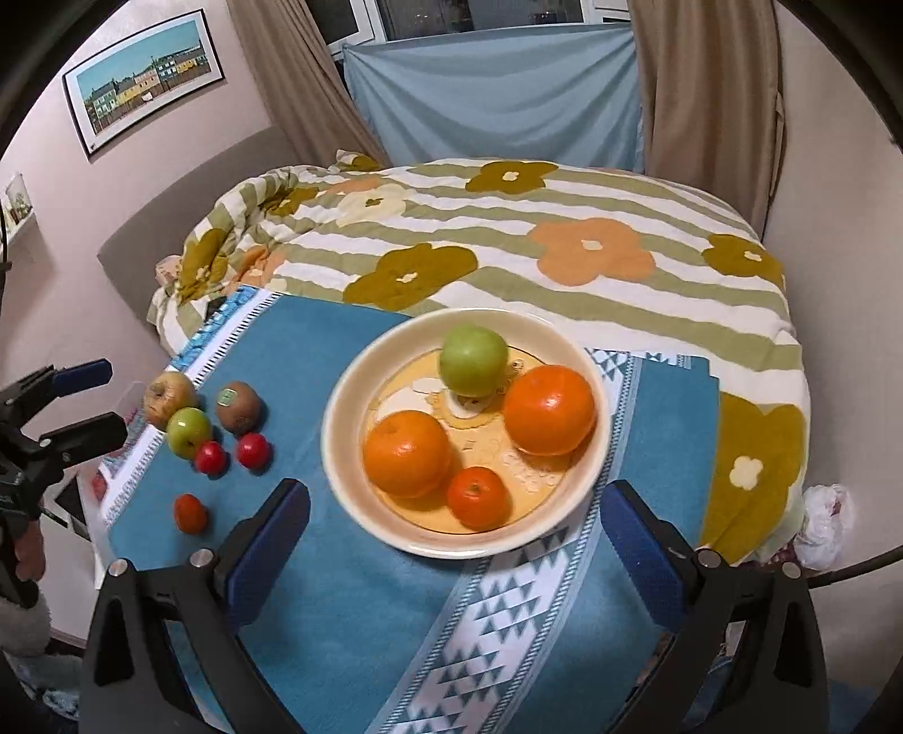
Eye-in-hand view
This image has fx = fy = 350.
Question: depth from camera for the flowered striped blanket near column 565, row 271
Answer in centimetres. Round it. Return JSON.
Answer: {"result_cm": 63}

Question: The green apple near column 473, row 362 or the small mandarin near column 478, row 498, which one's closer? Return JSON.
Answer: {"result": "small mandarin"}

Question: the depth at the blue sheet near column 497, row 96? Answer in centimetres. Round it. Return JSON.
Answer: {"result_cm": 104}

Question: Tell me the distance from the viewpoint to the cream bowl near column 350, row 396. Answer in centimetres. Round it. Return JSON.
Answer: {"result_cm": 26}

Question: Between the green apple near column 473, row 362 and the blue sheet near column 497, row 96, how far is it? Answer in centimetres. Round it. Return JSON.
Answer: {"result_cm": 142}

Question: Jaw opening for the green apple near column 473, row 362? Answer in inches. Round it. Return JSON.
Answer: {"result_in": 2}

